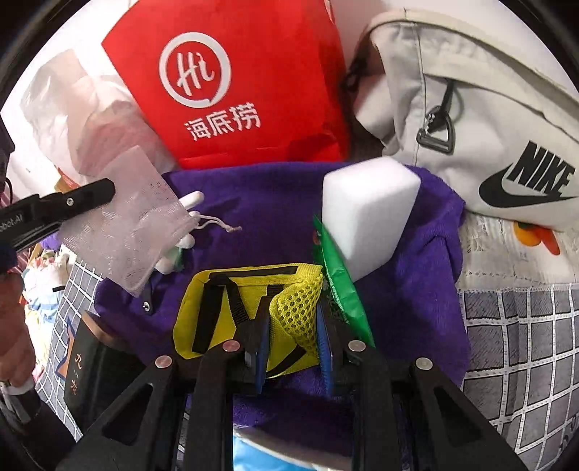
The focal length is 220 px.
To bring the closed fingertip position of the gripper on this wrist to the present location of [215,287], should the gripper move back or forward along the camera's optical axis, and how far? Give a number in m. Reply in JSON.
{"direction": "forward", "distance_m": 0.020}

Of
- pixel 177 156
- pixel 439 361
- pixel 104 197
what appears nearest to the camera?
pixel 439 361

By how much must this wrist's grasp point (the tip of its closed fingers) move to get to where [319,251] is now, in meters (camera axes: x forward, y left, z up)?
(0.016, -0.015, 0.033)

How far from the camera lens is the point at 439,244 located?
0.421ft

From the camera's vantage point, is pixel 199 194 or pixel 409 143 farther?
pixel 199 194

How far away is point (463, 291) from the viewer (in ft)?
0.442

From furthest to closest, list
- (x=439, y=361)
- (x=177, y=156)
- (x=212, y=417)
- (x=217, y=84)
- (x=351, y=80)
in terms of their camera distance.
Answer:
(x=177, y=156) → (x=351, y=80) → (x=217, y=84) → (x=439, y=361) → (x=212, y=417)

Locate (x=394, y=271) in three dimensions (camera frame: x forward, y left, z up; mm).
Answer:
(155, -76, -19)

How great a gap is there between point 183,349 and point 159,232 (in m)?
0.086

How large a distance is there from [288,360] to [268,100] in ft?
0.634

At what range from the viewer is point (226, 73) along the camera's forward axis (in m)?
0.142

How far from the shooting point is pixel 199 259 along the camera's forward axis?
0.697ft

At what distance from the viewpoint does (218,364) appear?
6.5cm

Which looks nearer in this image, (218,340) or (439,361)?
(439,361)

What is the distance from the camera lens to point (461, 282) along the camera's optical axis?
14.0 cm

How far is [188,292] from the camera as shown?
14.2cm

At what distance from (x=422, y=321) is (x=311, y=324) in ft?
0.236

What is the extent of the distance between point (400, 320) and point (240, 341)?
4.20 inches

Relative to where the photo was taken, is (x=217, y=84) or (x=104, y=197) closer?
(x=104, y=197)

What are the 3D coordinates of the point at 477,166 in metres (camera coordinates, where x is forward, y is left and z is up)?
(0.127, -0.148, 0.065)

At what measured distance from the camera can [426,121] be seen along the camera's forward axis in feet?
0.449

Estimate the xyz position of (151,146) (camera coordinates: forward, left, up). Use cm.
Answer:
(25.4, 20.9, 14.6)

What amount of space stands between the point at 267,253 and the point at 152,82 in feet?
0.740

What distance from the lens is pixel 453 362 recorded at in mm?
88

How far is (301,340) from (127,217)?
14.9 cm

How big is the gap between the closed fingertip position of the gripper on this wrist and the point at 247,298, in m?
0.031

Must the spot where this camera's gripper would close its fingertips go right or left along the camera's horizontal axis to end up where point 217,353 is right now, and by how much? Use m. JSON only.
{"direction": "left", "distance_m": 0.029}
